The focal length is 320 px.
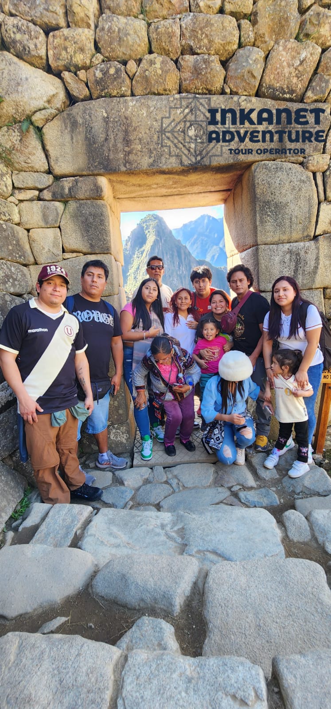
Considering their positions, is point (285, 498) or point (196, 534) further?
point (285, 498)

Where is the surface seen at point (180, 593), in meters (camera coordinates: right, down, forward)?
(0.06, 1.05, 1.42)

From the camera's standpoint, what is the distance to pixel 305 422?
2.68 metres

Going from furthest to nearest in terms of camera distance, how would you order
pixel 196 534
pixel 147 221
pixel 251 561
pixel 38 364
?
pixel 147 221 → pixel 38 364 → pixel 196 534 → pixel 251 561

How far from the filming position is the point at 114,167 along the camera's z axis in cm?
288

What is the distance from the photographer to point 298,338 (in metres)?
2.62

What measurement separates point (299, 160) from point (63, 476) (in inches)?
139

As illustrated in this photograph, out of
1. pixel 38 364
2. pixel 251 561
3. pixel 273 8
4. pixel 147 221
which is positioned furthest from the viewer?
pixel 147 221

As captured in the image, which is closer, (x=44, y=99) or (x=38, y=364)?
(x=38, y=364)

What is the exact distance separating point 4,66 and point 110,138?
38.5 inches

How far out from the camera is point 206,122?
2.85 meters

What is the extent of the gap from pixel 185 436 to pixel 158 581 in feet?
5.66

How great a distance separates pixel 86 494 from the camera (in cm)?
260

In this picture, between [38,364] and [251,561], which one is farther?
[38,364]

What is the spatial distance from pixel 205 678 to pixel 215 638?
0.79 ft

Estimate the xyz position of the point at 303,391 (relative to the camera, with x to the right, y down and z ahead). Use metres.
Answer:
(1.11, 0.30, 2.59)

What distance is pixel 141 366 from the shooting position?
9.87 ft

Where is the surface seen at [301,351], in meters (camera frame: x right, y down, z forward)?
(1.11, -0.02, 2.65)

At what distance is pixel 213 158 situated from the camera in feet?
9.53

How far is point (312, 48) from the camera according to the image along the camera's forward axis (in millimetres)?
2764

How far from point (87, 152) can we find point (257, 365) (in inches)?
96.9

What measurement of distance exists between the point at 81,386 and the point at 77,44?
111 inches

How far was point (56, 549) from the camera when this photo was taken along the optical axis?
1.72 m
